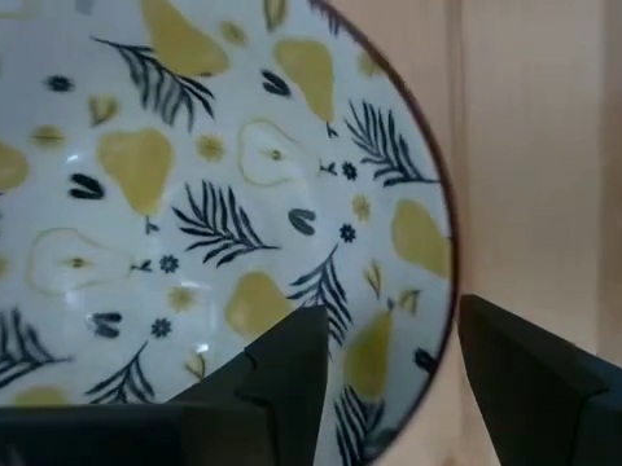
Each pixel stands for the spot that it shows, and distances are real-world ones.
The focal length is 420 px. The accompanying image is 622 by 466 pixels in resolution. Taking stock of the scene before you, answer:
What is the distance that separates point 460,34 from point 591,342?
0.348 ft

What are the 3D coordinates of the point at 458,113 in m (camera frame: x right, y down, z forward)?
(0.044, -0.036, 0.121)

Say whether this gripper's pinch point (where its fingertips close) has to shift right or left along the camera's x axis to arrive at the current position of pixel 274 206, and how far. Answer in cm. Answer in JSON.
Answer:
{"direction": "left", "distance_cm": 3.2}

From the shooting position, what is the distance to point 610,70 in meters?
0.116

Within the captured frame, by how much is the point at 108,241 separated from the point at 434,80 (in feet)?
0.371

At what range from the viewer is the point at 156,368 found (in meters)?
0.136

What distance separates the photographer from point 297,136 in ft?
0.435

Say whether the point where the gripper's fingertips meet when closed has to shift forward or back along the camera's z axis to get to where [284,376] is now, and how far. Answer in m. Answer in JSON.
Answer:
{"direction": "back", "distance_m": 0.041}

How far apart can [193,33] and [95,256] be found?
0.249ft

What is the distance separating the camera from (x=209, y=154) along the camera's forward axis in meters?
0.138

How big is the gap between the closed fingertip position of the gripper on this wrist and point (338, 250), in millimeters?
30

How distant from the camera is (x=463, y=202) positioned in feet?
0.410

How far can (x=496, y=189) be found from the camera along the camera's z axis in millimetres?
124

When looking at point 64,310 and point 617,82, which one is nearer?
point 617,82

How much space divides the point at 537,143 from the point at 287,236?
0.083 m

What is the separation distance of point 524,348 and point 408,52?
0.089 m

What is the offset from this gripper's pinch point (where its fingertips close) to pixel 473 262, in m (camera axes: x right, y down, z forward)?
(0.031, -0.011, 0.020)

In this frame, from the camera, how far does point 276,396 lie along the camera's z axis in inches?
2.42

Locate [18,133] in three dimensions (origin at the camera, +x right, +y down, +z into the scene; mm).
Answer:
(-87, -30, 134)

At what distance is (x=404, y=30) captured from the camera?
119 millimetres

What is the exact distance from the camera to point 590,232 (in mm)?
123

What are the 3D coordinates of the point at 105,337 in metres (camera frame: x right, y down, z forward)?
(-0.064, 0.033, 0.136)

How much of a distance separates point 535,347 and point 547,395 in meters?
0.010

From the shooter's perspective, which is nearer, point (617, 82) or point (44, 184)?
point (617, 82)
